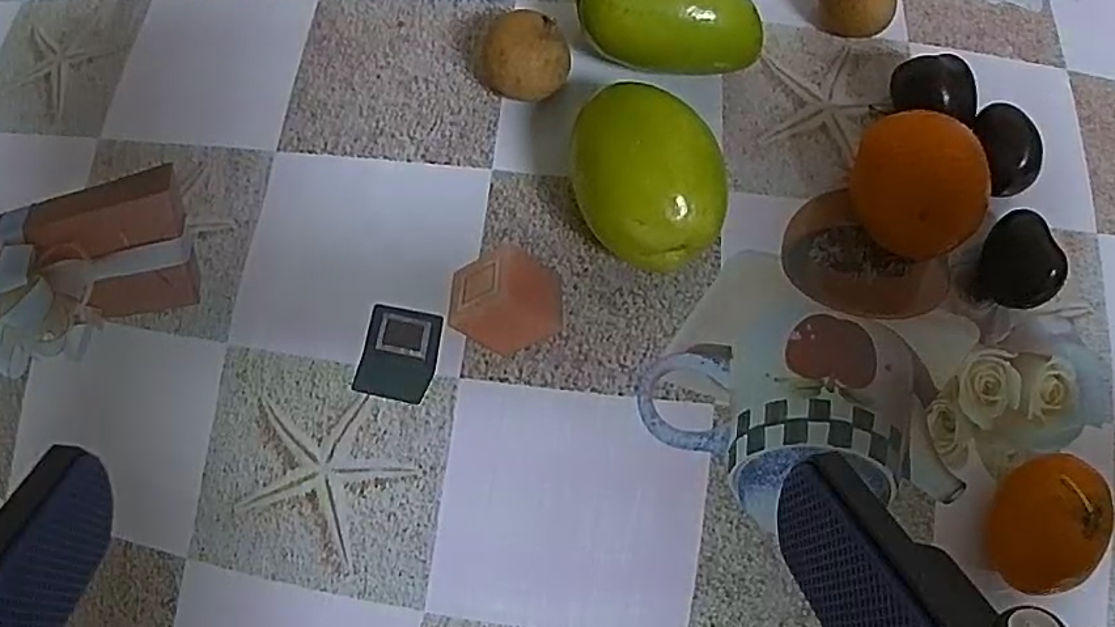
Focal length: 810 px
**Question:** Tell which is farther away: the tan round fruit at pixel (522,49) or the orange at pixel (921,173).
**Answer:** the tan round fruit

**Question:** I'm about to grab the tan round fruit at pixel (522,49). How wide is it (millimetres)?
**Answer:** 25 millimetres

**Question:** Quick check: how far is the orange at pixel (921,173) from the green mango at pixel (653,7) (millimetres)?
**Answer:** 86 millimetres

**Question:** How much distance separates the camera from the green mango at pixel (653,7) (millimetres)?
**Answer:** 212 millimetres

